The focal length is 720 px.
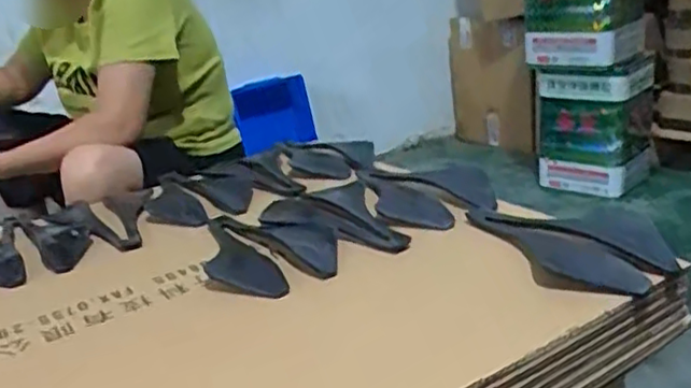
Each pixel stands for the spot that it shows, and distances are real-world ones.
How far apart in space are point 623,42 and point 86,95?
1215 millimetres

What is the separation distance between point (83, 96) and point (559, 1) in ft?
3.641

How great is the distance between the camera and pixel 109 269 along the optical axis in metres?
0.799

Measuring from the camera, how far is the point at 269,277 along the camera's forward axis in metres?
0.708

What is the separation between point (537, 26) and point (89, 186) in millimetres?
1182

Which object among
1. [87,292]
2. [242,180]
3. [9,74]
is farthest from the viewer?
[9,74]

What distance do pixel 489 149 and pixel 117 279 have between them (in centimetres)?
166.1

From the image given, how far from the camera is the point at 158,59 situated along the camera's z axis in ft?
3.915

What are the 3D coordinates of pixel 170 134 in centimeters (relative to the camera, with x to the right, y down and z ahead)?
(-31.1, -10.5, 128.9)

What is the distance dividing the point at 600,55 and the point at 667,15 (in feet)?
1.077

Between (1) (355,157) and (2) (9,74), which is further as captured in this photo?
(2) (9,74)

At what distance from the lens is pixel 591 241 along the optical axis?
0.692m

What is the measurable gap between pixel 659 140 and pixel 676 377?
2.969ft

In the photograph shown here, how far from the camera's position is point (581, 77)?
170.0cm

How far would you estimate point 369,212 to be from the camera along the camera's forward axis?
2.825 feet

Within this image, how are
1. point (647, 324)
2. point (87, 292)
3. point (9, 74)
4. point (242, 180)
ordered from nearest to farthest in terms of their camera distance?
point (647, 324) → point (87, 292) → point (242, 180) → point (9, 74)

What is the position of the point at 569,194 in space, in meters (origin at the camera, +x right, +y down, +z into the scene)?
(0.579, 0.000, 1.832)

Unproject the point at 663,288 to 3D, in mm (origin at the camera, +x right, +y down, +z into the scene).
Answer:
(282, 84, 626)

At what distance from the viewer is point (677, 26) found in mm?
1793

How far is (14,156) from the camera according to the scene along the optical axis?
1.122 meters

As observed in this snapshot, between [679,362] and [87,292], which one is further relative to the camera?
[679,362]

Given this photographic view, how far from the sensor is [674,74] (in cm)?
184.4

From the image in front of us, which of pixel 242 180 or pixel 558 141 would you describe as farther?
pixel 558 141
